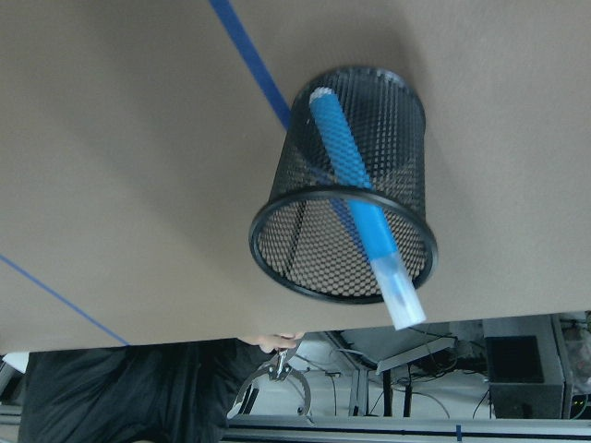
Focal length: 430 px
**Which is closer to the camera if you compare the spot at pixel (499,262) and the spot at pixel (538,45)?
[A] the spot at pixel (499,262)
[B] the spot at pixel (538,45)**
[B] the spot at pixel (538,45)

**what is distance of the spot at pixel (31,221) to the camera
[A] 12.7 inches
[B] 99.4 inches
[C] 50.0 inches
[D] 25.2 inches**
[A] 12.7 inches

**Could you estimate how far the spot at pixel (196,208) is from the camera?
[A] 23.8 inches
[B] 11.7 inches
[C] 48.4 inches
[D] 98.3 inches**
[B] 11.7 inches

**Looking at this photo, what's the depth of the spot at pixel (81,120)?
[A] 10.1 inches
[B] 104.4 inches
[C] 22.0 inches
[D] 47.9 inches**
[A] 10.1 inches

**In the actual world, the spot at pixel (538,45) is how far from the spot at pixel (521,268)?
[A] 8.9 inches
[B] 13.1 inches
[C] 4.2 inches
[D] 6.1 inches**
[D] 6.1 inches

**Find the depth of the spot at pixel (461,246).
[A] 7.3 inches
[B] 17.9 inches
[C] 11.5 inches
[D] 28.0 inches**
[C] 11.5 inches

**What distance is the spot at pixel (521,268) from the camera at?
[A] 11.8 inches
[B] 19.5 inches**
[A] 11.8 inches

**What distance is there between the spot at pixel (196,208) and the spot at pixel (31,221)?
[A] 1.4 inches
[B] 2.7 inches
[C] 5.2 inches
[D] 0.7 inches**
[C] 5.2 inches

